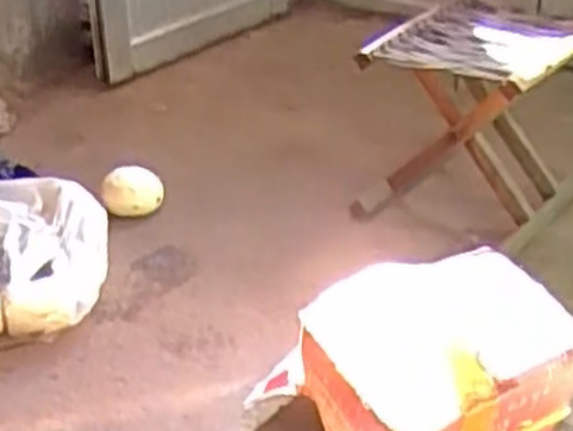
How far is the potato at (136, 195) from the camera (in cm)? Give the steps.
Edge pixels: (99, 191), (164, 191)
Physical span ≈ 11.1 cm
Span in the image = 164 - 99 = 65 px
Focal length ≈ 940 px
Distance = focal length × physical span / span in the image = 940 × 11.1 / 65 = 160.5 cm
